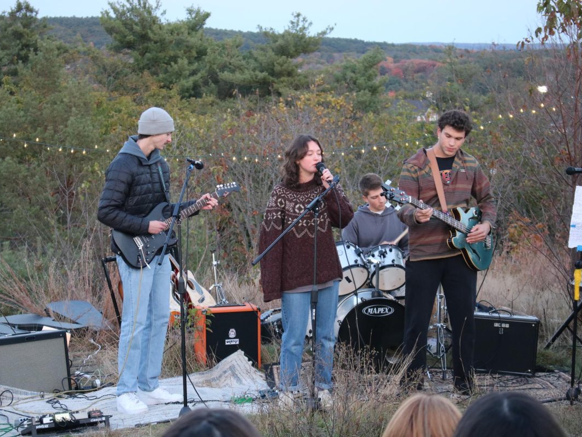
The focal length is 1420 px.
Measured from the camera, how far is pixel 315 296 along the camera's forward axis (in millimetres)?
9610

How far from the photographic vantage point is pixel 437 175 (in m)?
10.6

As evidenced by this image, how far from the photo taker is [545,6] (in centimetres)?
1421

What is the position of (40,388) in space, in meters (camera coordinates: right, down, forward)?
(-2.08, 1.41, 11.77)

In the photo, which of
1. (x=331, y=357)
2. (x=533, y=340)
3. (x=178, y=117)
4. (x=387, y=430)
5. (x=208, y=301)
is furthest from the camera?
(x=178, y=117)

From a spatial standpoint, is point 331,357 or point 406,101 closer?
point 331,357

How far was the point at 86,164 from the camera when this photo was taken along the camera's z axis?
2722 cm

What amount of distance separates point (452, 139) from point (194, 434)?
7506 millimetres

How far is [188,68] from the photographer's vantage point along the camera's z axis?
50.8 metres

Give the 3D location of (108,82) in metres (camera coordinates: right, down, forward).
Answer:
(-6.42, -4.80, 50.13)

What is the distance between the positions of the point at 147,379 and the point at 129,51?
144ft

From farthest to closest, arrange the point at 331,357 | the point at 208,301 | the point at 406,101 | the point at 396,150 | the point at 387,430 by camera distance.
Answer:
the point at 406,101 → the point at 396,150 → the point at 208,301 → the point at 331,357 → the point at 387,430

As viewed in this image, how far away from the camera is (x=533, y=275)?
17373 millimetres

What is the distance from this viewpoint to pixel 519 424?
319 cm

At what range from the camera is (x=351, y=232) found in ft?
46.3

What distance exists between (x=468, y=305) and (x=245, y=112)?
23973 mm

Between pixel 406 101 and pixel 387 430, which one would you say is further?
pixel 406 101

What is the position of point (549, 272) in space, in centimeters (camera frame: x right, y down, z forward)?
(307, 64, 1697)

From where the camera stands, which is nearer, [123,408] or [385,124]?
[123,408]

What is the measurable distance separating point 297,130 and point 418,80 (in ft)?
126

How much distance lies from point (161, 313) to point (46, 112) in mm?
19592

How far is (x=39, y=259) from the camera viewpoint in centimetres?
1938

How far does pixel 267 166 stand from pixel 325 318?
13.9 metres
